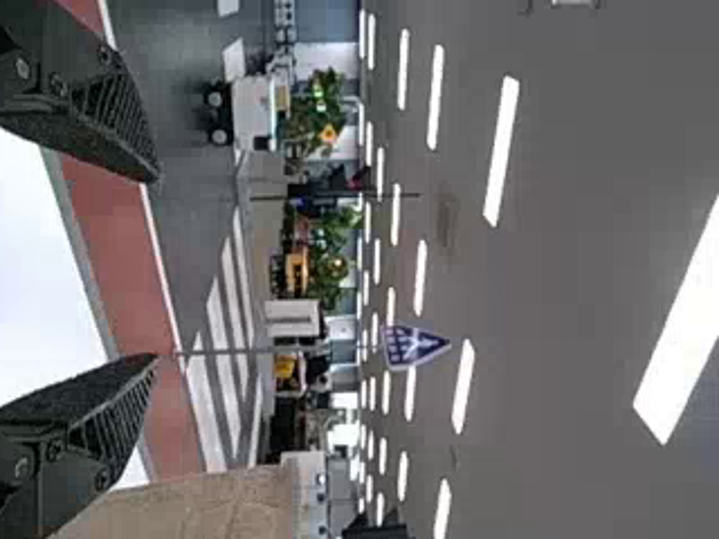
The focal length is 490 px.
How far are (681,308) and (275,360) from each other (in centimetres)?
787.8

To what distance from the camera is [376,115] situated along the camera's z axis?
11.41 m

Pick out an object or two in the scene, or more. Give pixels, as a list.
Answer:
- towel (198, 506)

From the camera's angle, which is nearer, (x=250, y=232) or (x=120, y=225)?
(x=120, y=225)

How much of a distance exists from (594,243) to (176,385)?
2996mm

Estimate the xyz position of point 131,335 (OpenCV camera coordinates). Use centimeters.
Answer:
(-131.1, 38.1, 273.0)

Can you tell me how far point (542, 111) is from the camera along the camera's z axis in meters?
3.48

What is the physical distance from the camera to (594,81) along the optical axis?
2.83m

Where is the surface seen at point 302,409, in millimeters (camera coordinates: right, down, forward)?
(-1162, 2825, 9757)

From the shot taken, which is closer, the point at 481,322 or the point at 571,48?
the point at 571,48

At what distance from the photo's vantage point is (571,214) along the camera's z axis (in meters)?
3.14

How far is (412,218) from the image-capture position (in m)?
8.06

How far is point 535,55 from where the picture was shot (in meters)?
3.56

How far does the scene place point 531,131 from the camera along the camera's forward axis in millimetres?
3685

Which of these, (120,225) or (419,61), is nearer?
(120,225)

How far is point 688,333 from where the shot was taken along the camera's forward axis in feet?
6.96

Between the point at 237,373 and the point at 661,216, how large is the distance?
5.04 m

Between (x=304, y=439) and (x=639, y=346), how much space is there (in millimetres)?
7975
